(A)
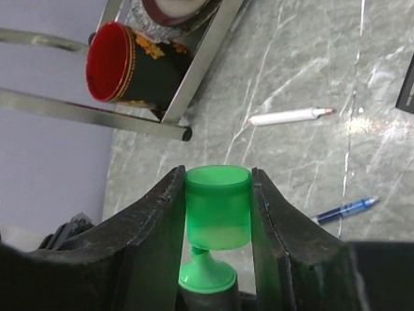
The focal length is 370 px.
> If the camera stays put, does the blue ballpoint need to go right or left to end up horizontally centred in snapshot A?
left
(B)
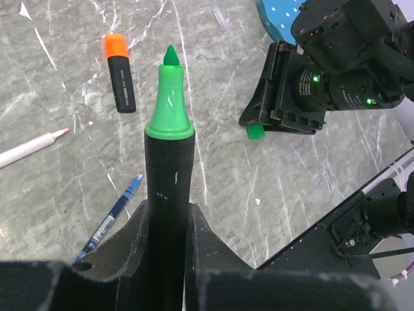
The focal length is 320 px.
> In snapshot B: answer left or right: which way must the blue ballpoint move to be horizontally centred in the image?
right
